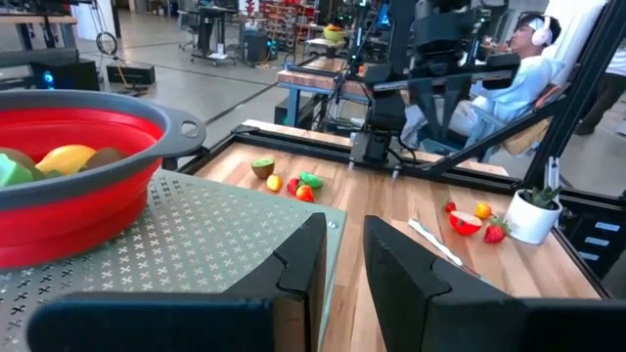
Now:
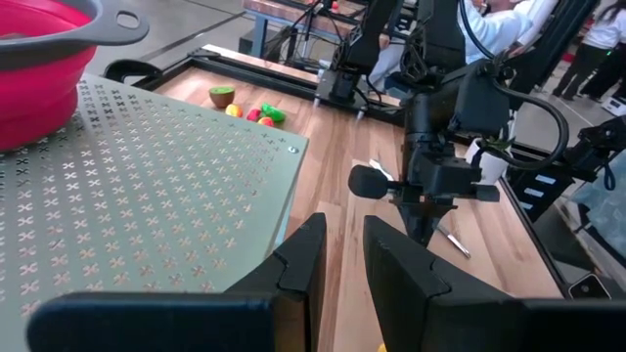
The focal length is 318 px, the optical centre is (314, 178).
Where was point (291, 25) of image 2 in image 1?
[322, 92]
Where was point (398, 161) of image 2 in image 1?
[438, 219]
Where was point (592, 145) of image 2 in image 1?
out of view
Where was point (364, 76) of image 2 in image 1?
[395, 137]
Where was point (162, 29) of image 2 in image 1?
[205, 105]
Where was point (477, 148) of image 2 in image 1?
[520, 199]
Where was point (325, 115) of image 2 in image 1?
[360, 177]
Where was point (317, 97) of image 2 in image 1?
[351, 160]
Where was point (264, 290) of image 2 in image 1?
on the gripper
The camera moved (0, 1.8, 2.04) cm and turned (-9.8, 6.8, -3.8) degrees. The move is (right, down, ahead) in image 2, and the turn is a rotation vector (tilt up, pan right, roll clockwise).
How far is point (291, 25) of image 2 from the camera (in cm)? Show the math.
Match in image 1: (322, 92)
Lens distortion: small
Corrected for the turn = (322, 92) rotated by (9.8, -6.8, 3.8) degrees = (291, 29)
Shift in y = 29 - 25 = 4 px, too small to triangulate
Depth: about 171.5 cm
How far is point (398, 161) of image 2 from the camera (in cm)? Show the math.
Match in image 1: (438, 219)
Lens distortion: small
Corrected for the turn = (438, 219) rotated by (9.8, -6.8, 3.8) degrees = (394, 170)
Shift in y = 170 - 161 = 9 px, too small to triangulate
Depth: about 62.3 cm
